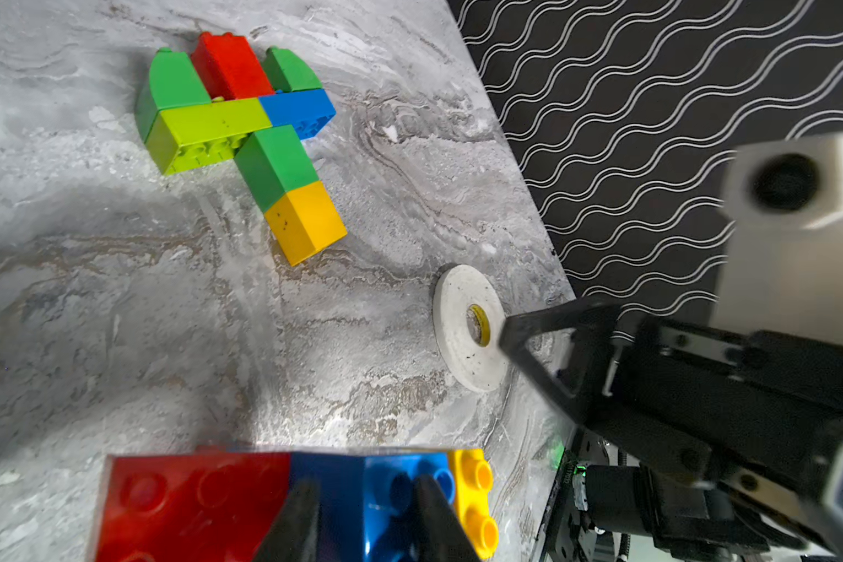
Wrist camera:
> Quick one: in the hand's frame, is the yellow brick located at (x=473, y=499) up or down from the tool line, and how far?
down by 0.024 metres
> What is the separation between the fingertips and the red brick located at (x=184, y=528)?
0.048 metres
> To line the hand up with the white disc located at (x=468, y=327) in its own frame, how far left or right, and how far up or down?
right by 0.102 metres and down by 0.109 metres
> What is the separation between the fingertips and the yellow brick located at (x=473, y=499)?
0.046 metres
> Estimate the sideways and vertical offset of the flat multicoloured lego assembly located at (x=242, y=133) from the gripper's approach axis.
left by 0.074 metres and up by 0.067 metres
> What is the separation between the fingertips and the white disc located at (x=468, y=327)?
0.295 metres
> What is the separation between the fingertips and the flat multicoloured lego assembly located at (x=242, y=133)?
0.202 metres
